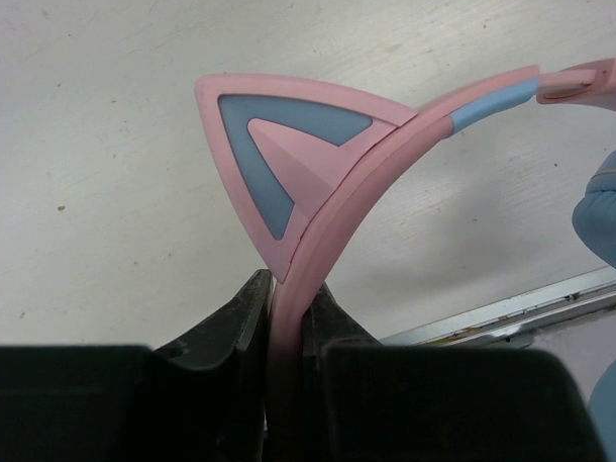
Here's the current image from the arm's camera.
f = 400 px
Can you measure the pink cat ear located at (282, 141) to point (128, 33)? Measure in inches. 10.8 inches
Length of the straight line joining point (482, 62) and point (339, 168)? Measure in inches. 9.3 inches
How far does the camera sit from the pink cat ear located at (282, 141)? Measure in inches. 3.8 inches
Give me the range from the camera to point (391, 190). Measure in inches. 12.1 inches
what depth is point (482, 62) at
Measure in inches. 11.0 inches
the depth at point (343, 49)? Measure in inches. 11.3 inches
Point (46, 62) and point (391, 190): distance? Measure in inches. 11.5 inches
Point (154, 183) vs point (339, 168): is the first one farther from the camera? Yes
